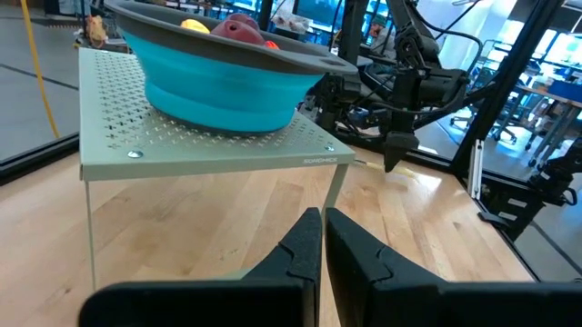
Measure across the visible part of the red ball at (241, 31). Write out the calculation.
Physical span ≈ 3.2 cm
Opposite edges: (216, 25), (261, 36)
Span in the image = √((261 − 216)² + (36 − 25)²) = 46 px
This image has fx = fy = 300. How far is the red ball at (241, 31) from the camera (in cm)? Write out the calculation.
Depth = focal length × physical span / span in the image = 300 × 3.2 / 46 = 20.9 cm
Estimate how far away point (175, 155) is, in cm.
20.7
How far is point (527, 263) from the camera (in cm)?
48.0
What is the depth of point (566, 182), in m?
0.751
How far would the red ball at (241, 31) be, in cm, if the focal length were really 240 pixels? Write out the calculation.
Depth = focal length × physical span / span in the image = 240 × 3.2 / 46 = 16.7 cm
